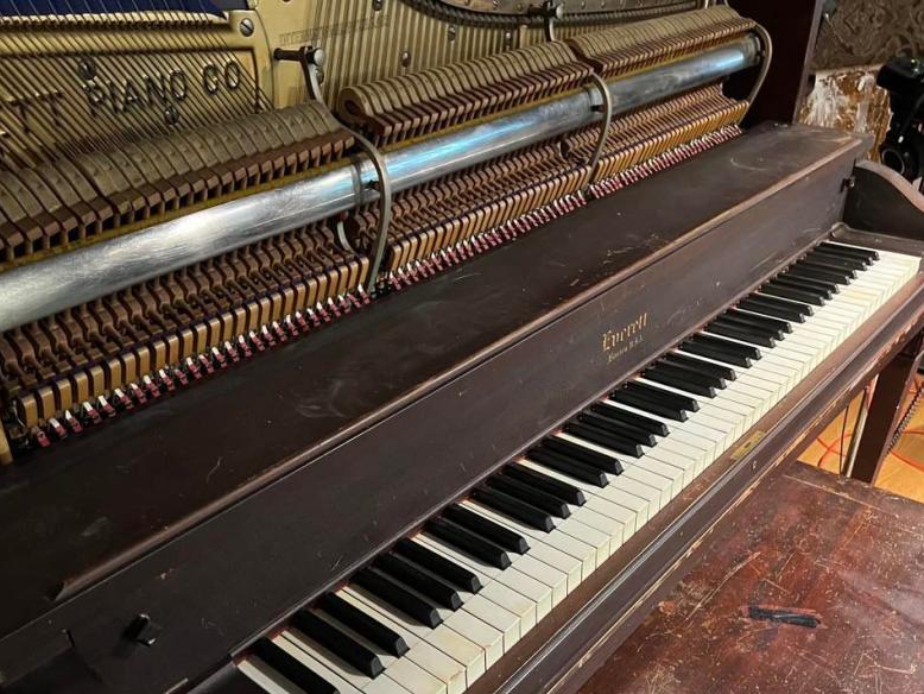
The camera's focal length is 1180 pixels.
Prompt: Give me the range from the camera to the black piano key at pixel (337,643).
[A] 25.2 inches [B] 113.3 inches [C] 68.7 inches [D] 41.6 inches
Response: [D]

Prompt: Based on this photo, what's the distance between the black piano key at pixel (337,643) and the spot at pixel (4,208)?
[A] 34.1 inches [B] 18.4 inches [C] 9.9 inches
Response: [B]

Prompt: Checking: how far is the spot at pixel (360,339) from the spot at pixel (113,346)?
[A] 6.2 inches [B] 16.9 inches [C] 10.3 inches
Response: [C]

